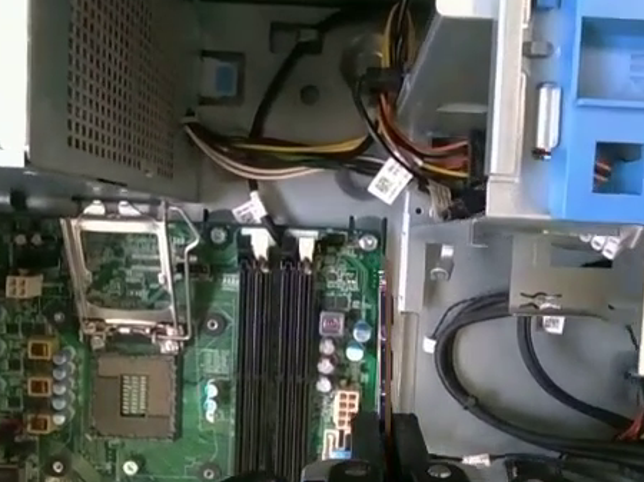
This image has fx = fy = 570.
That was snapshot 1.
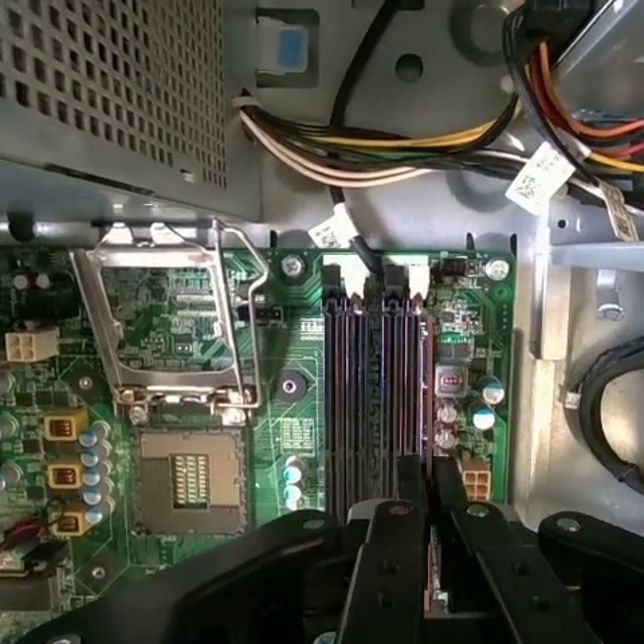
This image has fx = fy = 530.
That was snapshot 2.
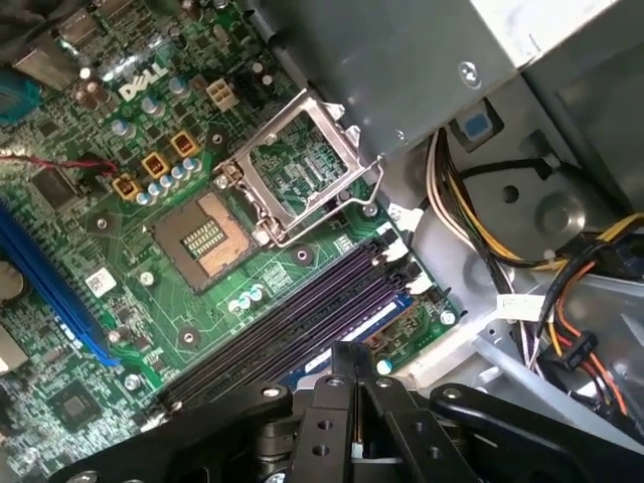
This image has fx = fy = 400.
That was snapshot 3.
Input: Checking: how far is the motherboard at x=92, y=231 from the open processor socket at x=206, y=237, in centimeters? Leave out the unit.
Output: 6.0
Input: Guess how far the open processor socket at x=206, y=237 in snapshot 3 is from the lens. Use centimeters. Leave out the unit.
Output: 20.9
